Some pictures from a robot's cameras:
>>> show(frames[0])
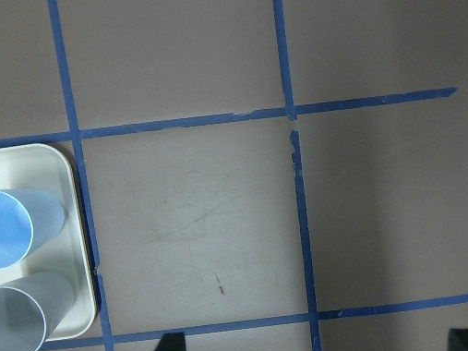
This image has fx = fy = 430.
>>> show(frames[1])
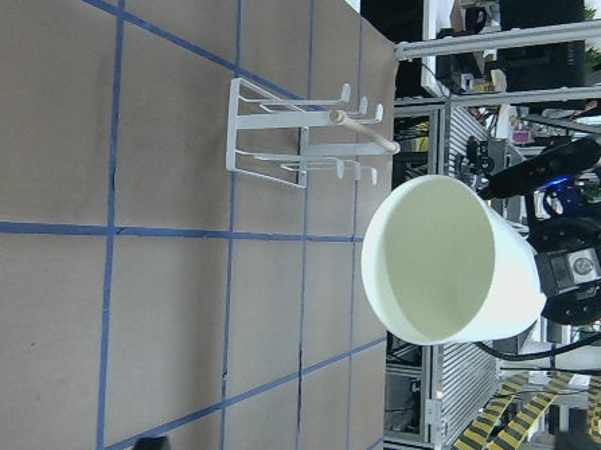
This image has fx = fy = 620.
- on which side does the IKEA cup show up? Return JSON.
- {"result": "right"}
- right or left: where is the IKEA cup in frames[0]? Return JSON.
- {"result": "left"}
